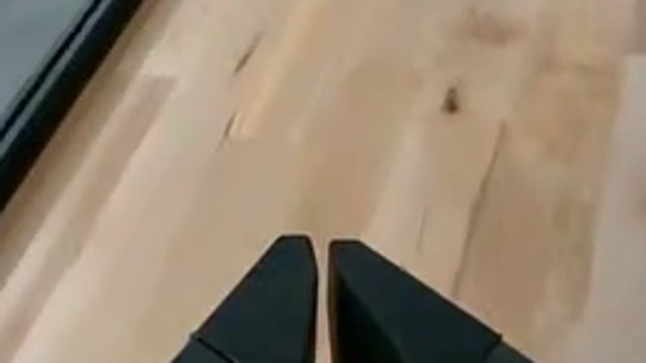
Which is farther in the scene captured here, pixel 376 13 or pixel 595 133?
pixel 376 13

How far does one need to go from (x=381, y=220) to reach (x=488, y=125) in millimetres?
68

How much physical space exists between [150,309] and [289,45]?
0.17 metres

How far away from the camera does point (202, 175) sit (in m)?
0.39

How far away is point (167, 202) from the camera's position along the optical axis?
38.3cm

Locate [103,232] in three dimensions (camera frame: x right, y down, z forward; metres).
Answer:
(-0.106, 0.024, 0.381)

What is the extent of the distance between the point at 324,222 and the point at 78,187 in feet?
0.44

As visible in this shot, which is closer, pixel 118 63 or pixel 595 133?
pixel 595 133

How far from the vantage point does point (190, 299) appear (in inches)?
13.65

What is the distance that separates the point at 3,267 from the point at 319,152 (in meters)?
0.16

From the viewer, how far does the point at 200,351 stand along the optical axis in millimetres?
71

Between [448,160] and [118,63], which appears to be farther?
[118,63]

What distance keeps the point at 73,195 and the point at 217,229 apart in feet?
0.28

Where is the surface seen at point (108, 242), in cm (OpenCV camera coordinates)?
(-10.2, 2.9, 37.5)

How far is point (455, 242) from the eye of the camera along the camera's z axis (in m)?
0.34

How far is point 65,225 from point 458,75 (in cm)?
20.5

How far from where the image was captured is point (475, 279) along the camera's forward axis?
0.32 metres

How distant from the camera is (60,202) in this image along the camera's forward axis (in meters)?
0.40

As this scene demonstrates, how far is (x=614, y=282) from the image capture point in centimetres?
31.2

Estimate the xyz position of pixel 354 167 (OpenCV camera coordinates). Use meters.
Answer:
(0.013, -0.007, 0.372)

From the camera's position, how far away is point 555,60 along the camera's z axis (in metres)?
0.39
